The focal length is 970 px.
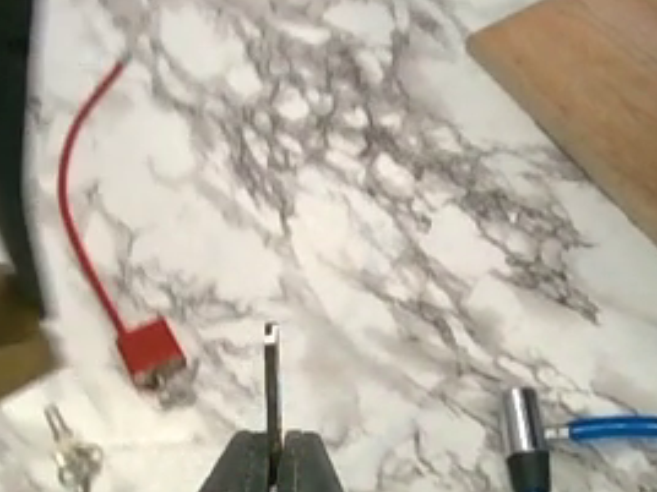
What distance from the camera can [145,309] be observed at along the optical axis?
60.0 centimetres

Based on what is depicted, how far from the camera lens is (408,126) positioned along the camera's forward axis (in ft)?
2.220

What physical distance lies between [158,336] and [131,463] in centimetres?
7.6

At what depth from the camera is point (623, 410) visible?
1.834 feet

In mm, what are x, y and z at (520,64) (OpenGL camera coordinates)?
(135, 126, -691)

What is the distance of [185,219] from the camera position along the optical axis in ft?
2.090

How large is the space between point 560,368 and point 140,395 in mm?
251

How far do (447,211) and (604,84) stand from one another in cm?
15.1

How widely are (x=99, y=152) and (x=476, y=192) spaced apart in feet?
0.848

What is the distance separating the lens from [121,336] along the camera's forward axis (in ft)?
1.866

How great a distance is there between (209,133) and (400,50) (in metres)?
0.155

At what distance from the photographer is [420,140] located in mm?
670

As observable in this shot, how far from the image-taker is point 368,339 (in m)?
0.587

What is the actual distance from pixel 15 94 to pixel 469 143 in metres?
0.475

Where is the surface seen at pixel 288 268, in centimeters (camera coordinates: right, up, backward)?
(-2.6, -1.5, -61.6)

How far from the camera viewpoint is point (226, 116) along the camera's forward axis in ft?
2.246

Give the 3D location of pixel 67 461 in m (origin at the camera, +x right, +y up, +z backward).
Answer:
(-0.150, -0.124, -0.545)

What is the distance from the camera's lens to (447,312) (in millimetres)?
596
